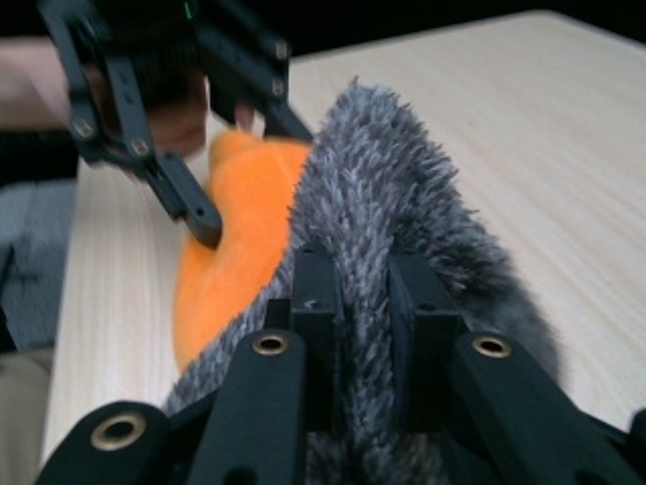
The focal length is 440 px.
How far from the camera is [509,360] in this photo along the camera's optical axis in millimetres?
64

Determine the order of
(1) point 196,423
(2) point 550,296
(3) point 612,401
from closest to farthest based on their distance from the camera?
(1) point 196,423 < (3) point 612,401 < (2) point 550,296

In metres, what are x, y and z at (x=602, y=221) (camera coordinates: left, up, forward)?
(-0.183, 0.014, 0.291)

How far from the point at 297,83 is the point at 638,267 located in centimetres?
36.3

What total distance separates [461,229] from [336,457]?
5.4 centimetres

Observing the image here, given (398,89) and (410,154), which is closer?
(410,154)

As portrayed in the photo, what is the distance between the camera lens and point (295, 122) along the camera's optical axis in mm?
189

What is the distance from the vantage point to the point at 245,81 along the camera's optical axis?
19.6cm

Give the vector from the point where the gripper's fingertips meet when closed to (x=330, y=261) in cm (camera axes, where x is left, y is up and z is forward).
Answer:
(0.4, 0.5, -2.5)

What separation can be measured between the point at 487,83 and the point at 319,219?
426mm

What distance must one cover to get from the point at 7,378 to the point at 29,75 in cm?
21.8

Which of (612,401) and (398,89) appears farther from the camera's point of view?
(398,89)

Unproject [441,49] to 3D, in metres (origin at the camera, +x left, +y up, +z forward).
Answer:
(-0.141, 0.231, 0.528)

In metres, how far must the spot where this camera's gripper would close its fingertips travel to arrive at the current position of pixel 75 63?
0.15

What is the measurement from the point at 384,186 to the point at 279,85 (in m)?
0.12

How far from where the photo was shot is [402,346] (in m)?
0.07

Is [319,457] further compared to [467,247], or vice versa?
[467,247]

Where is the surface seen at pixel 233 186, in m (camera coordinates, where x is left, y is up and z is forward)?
(0.031, 0.019, 0.150)

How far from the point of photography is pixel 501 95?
0.43 meters

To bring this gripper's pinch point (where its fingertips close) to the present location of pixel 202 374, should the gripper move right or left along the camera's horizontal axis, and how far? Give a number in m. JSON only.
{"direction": "left", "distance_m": 0.031}

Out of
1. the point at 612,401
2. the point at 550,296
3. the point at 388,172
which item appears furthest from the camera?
the point at 550,296

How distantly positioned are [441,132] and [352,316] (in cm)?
33.8

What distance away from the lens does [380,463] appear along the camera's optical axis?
0.07 metres

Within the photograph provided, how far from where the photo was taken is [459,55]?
51.1cm

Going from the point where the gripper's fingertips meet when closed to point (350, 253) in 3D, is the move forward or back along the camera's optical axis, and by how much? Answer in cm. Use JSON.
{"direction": "back", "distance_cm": 2.5}

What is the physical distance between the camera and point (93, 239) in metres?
0.31

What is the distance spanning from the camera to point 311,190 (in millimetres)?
97
